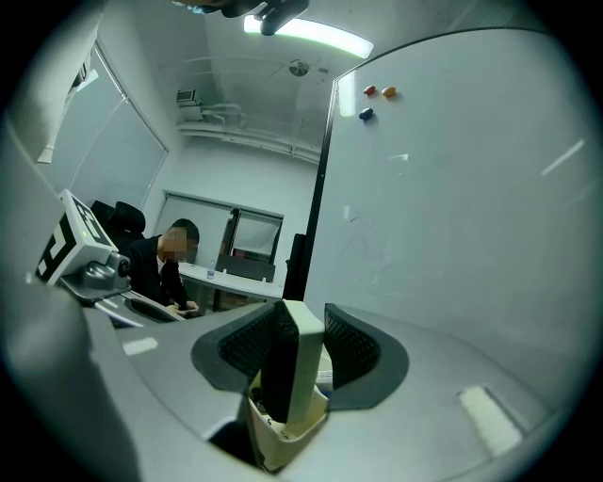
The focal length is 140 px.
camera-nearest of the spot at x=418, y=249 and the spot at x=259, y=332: spot at x=259, y=332
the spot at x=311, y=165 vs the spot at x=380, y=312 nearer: spot at x=380, y=312
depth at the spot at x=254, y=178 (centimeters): 212.6
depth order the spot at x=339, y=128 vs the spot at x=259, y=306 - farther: spot at x=339, y=128
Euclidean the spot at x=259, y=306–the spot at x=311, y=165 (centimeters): 259.6
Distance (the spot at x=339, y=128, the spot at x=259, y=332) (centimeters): 35.8
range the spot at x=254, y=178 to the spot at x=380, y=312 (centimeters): 240.2
